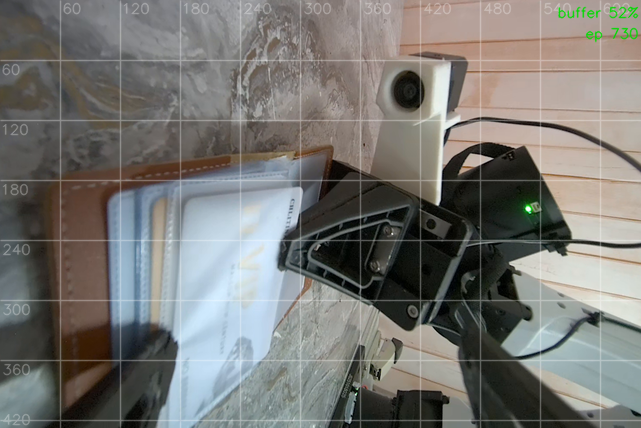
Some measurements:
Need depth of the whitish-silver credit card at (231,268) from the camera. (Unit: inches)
About 4.6 inches from the camera.
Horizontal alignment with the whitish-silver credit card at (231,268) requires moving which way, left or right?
My answer: left.
